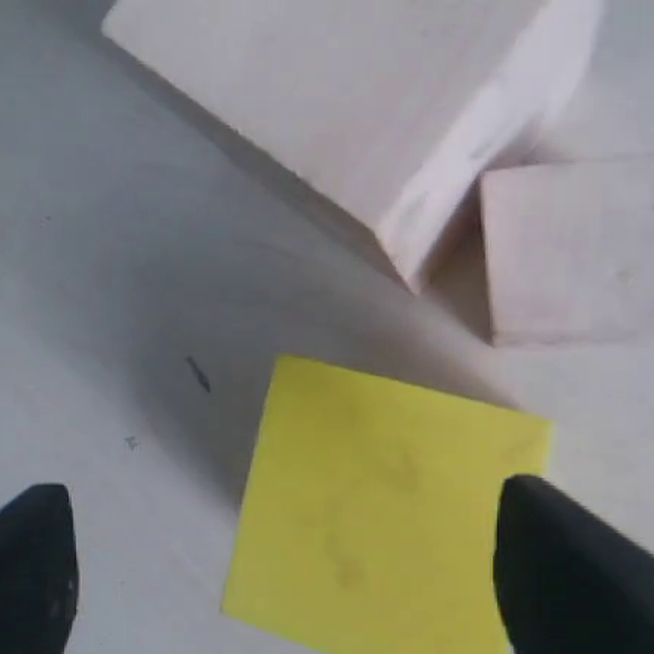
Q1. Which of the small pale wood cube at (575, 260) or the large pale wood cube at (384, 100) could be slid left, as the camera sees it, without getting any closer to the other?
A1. the large pale wood cube

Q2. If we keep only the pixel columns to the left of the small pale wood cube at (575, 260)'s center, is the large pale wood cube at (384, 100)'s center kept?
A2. yes

